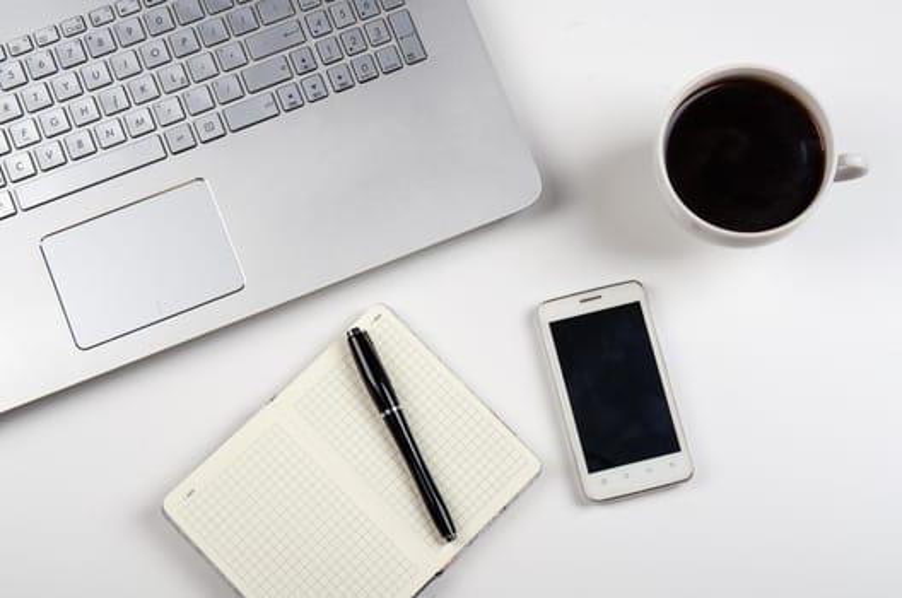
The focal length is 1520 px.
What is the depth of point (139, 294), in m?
0.89
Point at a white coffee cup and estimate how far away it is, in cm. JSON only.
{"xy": [827, 139], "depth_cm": 84.4}
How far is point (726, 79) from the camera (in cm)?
85.2
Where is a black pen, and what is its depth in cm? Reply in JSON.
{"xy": [398, 427], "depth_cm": 89.5}
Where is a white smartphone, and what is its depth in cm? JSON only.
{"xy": [614, 392], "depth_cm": 91.0}
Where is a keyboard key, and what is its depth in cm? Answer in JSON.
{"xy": [91, 171], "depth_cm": 88.8}
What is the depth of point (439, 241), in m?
0.90
